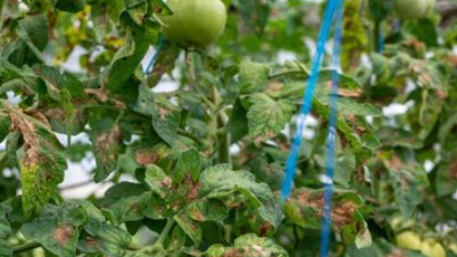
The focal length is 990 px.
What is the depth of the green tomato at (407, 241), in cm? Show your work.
Edges: (395, 240), (421, 240)
Real size ≈ 4.5 cm
Apparent size = 421 - 395 = 26 px
Distance from the camera = focal length * real size / apparent size = 990 * 4.5 / 26 = 171.3 cm
